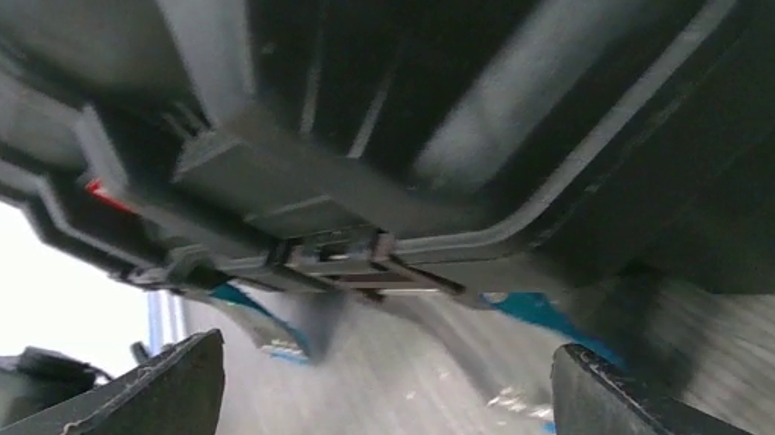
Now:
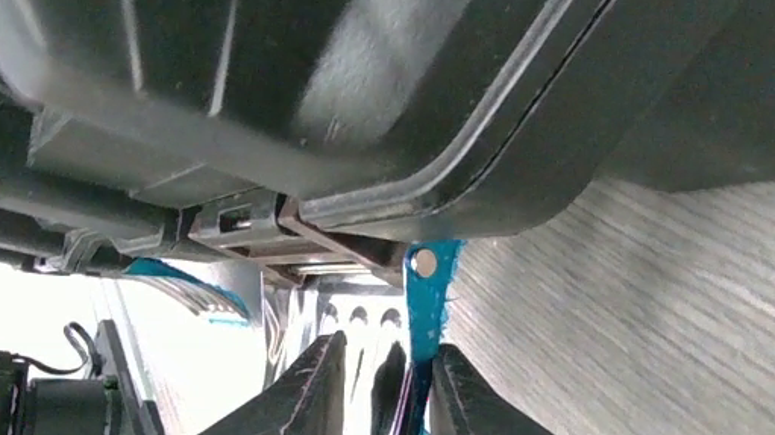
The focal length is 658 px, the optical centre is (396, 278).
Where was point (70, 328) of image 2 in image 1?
[136, 346]
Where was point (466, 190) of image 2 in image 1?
[533, 244]
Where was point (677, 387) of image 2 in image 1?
out of view
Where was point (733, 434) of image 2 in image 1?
out of view
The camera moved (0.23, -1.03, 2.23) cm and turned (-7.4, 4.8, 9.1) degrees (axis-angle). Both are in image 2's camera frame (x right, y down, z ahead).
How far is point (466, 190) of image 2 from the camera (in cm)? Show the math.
In image 1: (533, 244)
Lens distortion: small
Without the rotation = (533, 244) rotated by (7.4, -4.8, -9.1) degrees = (464, 142)
Shift in y = 142 - 190 = -48 px
Pixels from centre = 142 - 278 = -136 px
Depth = (focal length * move down - pixels from centre * move ahead) / shift = (658 * (-1.03) - (-136) * 2.23) / (-48) = (-677.74 - (-303.28)) / (-48) = -374.46 / (-48) = 7.8 cm
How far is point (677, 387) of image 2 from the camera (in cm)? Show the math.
In image 1: out of view, so can't triangulate
Estimated depth: about 16.7 cm
